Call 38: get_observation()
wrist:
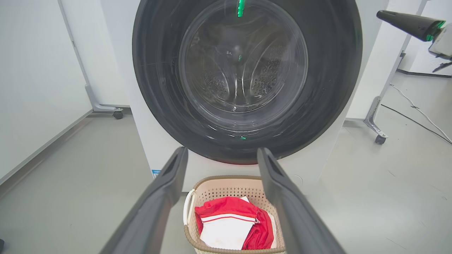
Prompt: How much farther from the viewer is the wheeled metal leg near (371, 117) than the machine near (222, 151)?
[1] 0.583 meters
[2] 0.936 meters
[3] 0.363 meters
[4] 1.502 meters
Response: 1

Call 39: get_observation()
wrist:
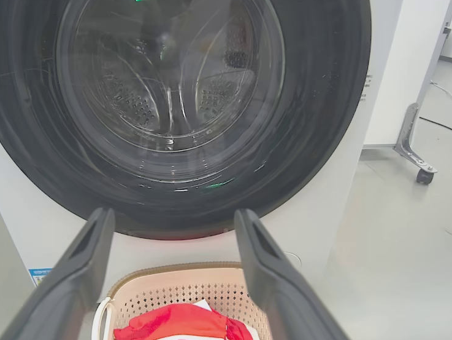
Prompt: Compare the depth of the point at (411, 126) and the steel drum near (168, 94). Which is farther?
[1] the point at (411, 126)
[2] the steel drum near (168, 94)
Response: 1

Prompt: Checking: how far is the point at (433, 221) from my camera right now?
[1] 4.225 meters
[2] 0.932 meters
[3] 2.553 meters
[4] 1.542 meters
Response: 2

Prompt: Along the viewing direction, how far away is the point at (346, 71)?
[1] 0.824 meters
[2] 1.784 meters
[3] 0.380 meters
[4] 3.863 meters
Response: 3

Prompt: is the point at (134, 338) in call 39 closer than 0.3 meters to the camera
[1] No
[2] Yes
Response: 1

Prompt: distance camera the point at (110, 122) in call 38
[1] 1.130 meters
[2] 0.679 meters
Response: 1

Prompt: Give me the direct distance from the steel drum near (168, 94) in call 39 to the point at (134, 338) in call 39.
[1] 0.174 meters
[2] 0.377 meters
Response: 2

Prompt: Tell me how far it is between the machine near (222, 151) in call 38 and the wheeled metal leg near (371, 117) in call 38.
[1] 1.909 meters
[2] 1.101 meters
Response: 2

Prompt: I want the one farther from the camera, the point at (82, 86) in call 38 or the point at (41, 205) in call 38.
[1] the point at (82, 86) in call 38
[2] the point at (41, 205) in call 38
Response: 1

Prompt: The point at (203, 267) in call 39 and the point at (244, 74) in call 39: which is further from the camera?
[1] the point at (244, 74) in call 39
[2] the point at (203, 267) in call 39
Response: 2

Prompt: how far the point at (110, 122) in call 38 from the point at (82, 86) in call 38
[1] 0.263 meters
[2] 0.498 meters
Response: 1

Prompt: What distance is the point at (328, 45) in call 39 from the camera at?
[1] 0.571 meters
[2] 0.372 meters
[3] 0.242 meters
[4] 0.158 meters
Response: 2

